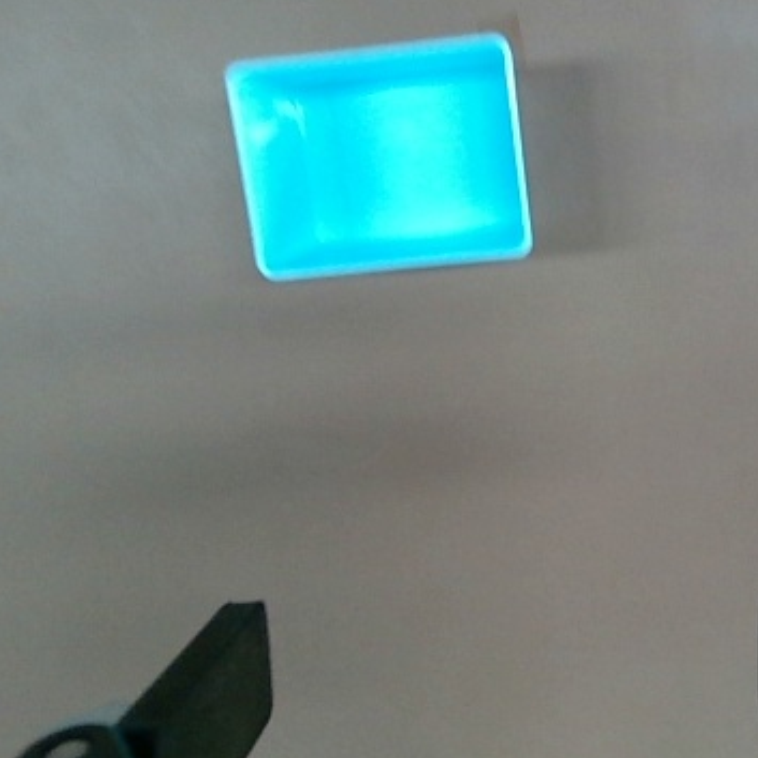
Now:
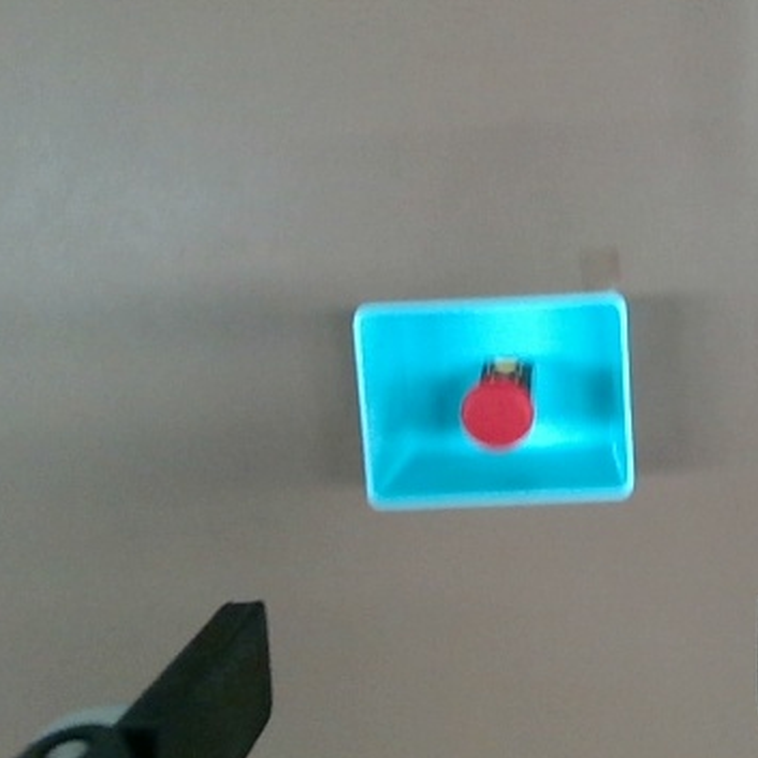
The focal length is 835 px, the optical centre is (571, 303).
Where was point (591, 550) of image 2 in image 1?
[508, 338]
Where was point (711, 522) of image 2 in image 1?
[632, 304]
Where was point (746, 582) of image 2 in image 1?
[671, 366]
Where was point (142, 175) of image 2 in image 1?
out of view
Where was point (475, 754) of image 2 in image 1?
[404, 555]
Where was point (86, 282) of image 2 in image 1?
out of view
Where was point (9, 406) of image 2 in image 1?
out of view
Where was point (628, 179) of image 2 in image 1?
out of view
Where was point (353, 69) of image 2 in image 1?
out of view
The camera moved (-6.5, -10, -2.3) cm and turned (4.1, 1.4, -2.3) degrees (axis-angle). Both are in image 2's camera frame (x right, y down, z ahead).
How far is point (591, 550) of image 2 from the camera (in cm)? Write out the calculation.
Match in image 1: (508, 338)
Lens distortion: small
With the camera's turn undone = (508, 338) rotated by (-4.1, -1.4, 2.3) degrees = (484, 395)
Parallax in y = 395 − 550 = -155 px
Pixels from centre = 395 − 303 = 92 px
Depth = (focal length × move down − pixels from centre × move ahead) ÷ parallax = (835 × (-10) − 92 × (-2.3)) ÷ (-155) = (-8350 − (-211.6)) ÷ (-155) = -8138.4 ÷ (-155) = 52.5 cm
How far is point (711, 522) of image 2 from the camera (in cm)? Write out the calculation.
Match in image 1: (632, 304)
Lens distortion: small
With the camera's turn undone = (632, 304) rotated by (-4.1, -1.4, 2.3) degrees = (610, 366)
Parallax in y = 366 − 522 = -156 px
Pixels from centre = 366 − 303 = 63 px
Depth = (focal length × move down − pixels from centre × move ahead) ÷ parallax = (835 × (-10) − 63 × (-2.3)) ÷ (-156) = (-8350 − (-144.9)) ÷ (-156) = -8205.1 ÷ (-156) = 52.6 cm
